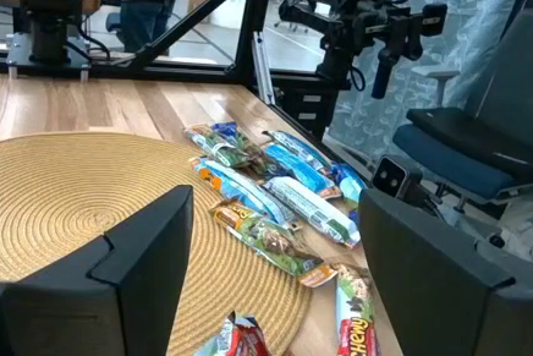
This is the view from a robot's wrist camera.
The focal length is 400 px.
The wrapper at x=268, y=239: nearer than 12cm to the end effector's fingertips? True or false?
false
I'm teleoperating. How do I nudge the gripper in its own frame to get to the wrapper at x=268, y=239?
right 0.6cm; down 14.5cm; forward 20.0cm
